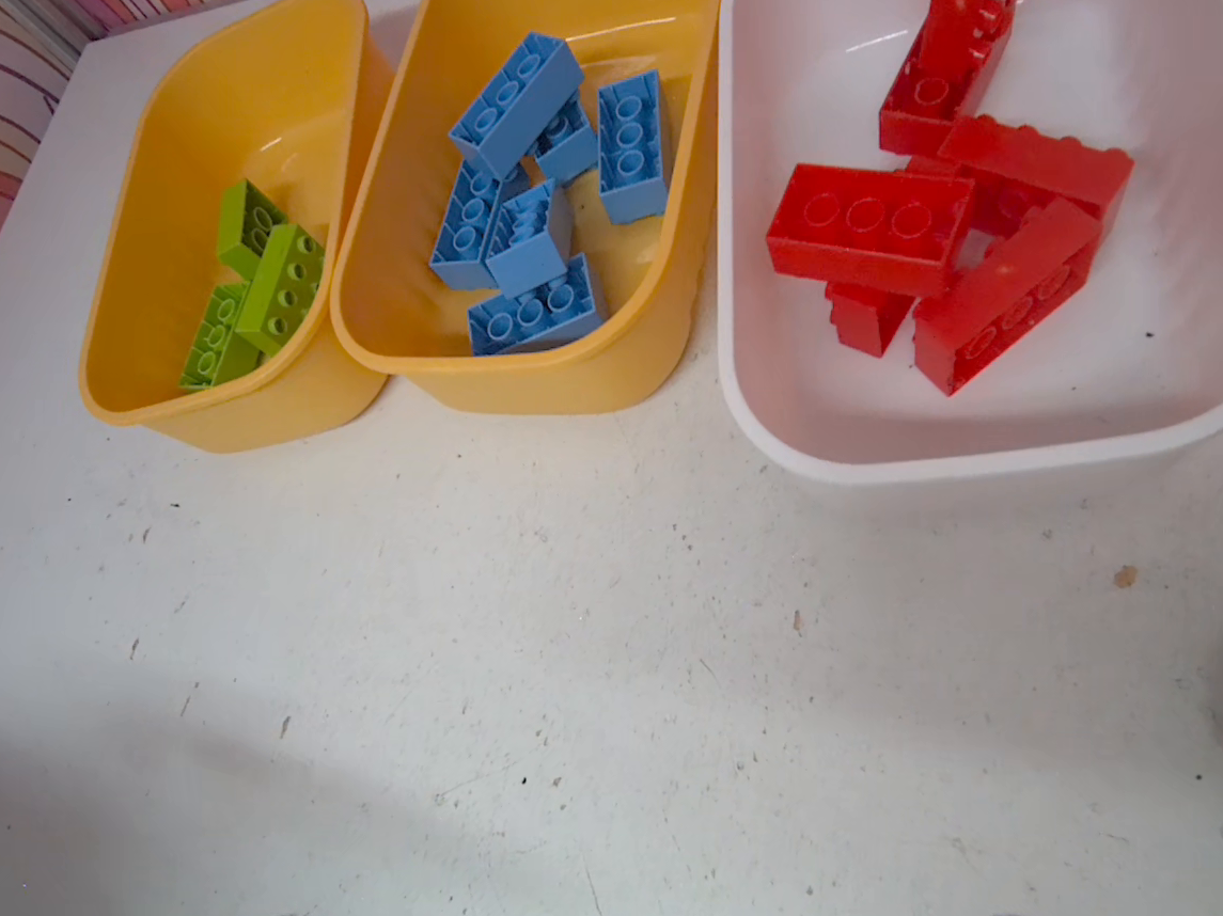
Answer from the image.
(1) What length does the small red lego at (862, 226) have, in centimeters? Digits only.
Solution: 6.7
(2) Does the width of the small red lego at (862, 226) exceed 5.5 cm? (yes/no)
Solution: no
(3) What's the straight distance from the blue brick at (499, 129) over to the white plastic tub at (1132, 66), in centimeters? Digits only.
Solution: 26.7
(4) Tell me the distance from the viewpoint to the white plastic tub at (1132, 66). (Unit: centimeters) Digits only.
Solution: 28.2
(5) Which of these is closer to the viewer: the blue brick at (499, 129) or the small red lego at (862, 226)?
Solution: small red lego
